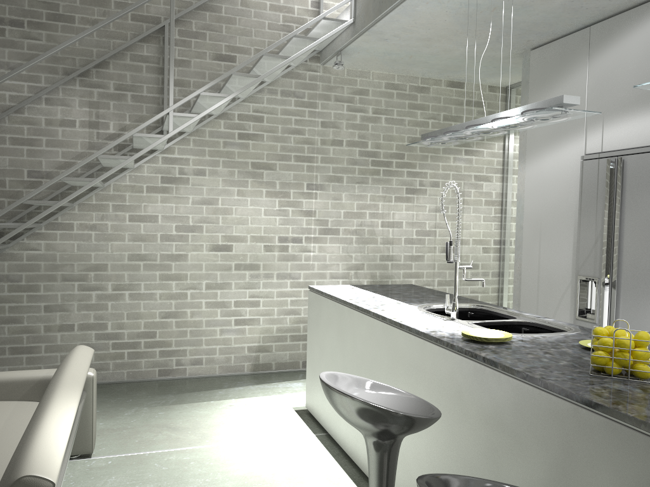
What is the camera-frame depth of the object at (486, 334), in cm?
249.0
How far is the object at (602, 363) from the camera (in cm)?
199.8
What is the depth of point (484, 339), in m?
2.482
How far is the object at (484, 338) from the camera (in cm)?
249.1
